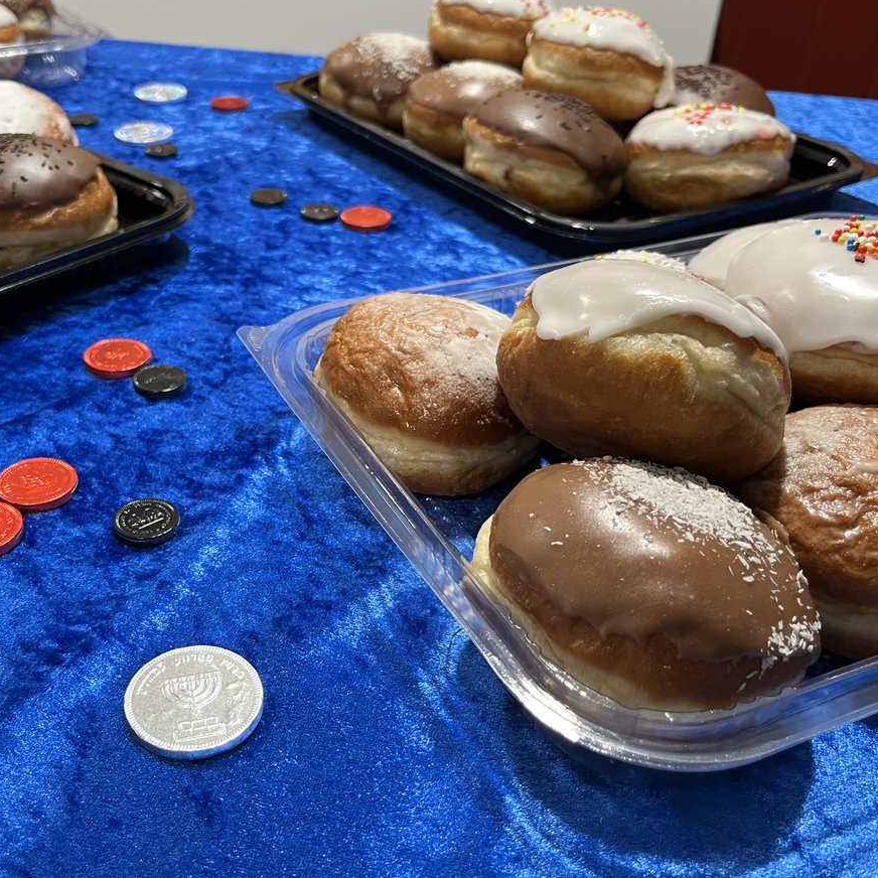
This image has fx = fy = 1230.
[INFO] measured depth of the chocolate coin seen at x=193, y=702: 0.351 m
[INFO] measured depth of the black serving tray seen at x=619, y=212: 0.639 m
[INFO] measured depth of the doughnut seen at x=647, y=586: 0.318 m
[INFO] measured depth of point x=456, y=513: 0.412 m
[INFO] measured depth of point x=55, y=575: 0.395 m
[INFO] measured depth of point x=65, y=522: 0.419 m
